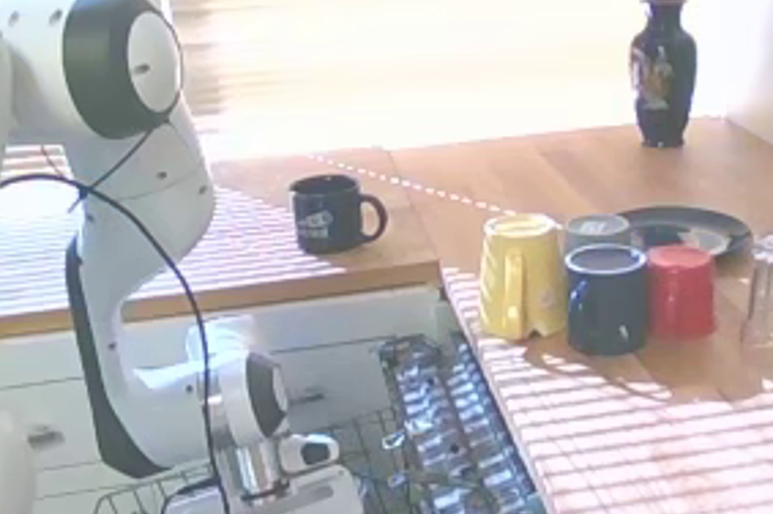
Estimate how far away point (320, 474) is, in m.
1.150
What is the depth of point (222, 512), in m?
1.114
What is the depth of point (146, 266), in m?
0.900
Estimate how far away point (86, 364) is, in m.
0.955
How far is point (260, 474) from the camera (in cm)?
110.2
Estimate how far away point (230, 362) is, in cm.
101.7
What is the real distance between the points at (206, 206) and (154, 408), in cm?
21.7
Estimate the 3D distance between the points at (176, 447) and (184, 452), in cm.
1.2
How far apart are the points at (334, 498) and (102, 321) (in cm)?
34.5
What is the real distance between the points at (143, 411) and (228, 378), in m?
0.082
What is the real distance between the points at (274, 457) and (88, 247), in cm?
32.0
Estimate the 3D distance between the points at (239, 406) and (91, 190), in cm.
24.6
